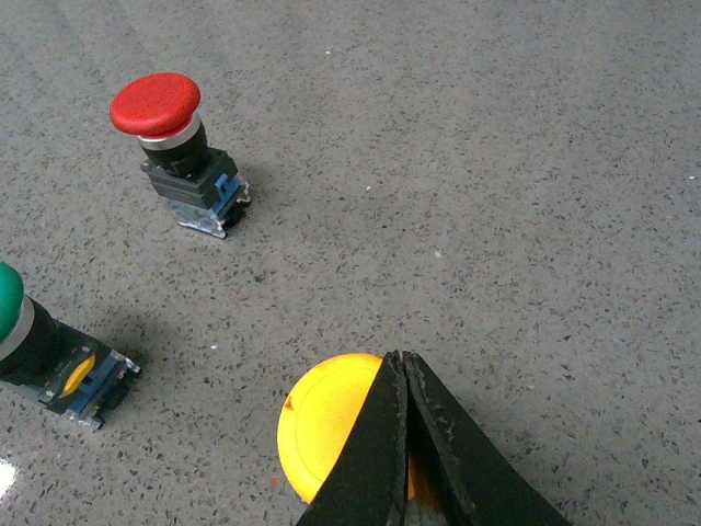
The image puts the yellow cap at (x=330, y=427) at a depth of 101 mm.
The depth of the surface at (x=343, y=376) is 108 mm.
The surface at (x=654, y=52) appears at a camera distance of 286 mm.
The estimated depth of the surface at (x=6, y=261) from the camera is 240 mm.
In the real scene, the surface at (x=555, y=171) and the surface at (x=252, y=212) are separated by 170 mm, point to point.
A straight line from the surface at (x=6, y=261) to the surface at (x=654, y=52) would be 420 mm long.
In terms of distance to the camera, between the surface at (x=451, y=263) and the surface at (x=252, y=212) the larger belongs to the surface at (x=252, y=212).
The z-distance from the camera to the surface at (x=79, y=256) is 237 mm.
